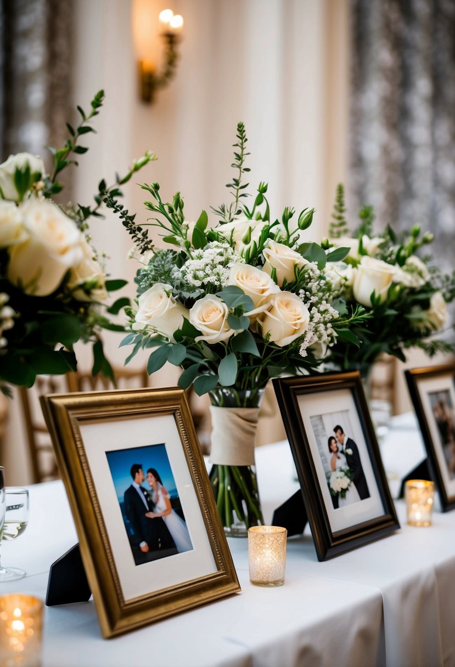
Tell me the width of the floral bouquet at (235, 316) in the real world. Measure in m. No need to be exact.
Approximately 0.3 m
Okay, and how long is the floral bouquet at (235, 316) in m? No need to be exact.
Approximately 0.5 m
Please tell me how long the glass vase at (235, 457) is. Measure in m. No need to be exact.
Approximately 0.2 m
Which of the two, the framed wedding photo at (139, 503) or the white photo mat at (113, 512), is bigger when measured along its longest axis?
The framed wedding photo
